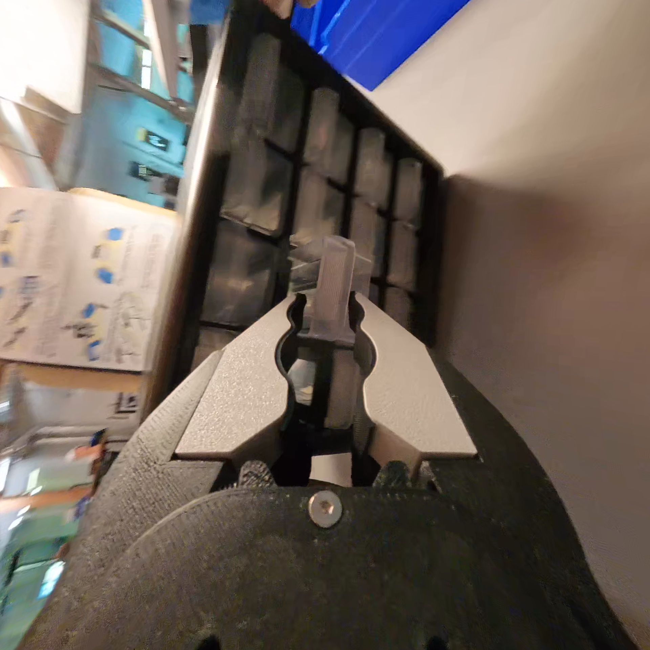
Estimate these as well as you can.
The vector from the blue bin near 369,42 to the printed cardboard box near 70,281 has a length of 563mm.
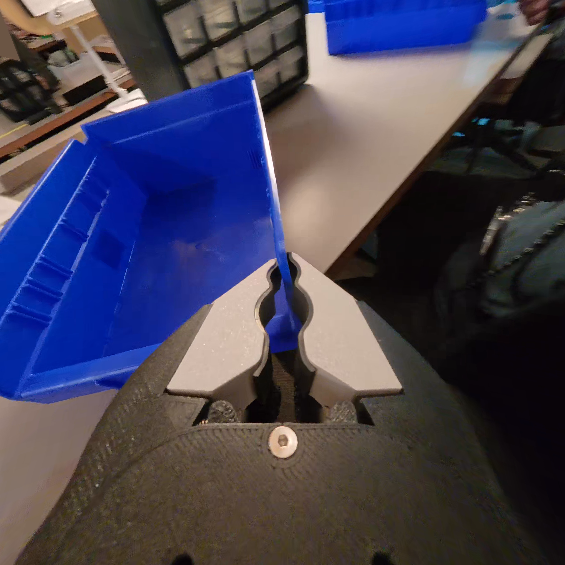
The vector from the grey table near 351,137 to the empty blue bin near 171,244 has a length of 294mm.
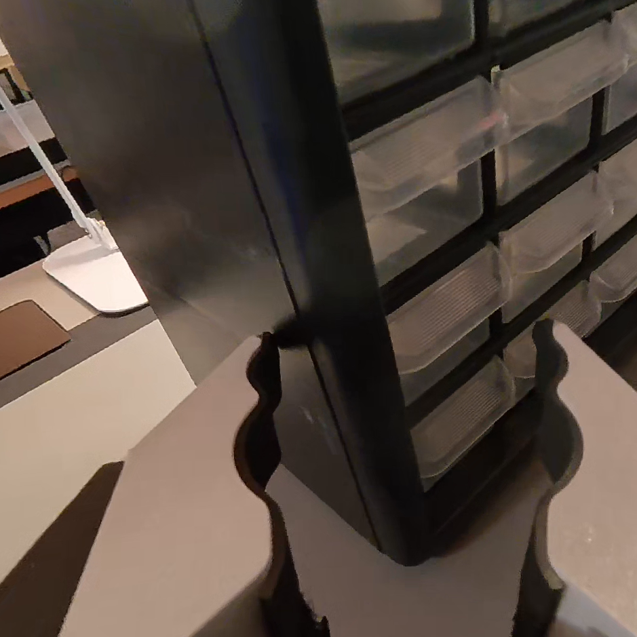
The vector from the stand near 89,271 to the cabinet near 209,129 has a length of 394mm.
